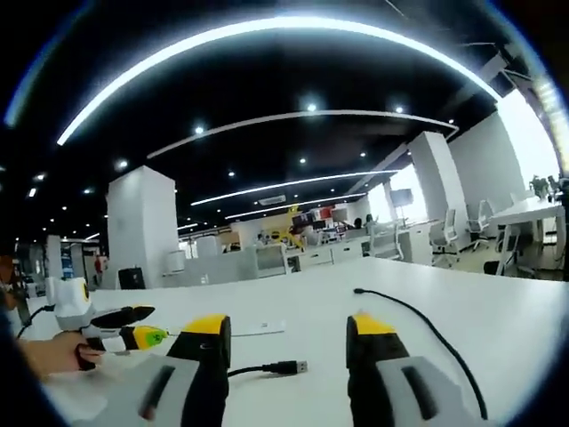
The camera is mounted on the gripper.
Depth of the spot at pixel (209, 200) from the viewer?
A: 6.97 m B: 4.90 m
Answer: B
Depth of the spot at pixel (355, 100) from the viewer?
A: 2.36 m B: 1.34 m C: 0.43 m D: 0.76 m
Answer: A
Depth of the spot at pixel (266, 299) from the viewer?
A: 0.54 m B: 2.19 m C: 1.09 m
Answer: A
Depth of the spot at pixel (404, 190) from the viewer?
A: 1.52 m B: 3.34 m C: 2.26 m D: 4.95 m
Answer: B
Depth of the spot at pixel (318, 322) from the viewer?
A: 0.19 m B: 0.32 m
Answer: B
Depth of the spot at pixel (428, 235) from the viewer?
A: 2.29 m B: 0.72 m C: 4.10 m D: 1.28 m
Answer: A
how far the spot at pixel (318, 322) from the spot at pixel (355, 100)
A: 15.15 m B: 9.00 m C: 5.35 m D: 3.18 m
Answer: D
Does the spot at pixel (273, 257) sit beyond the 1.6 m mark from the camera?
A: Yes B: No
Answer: A
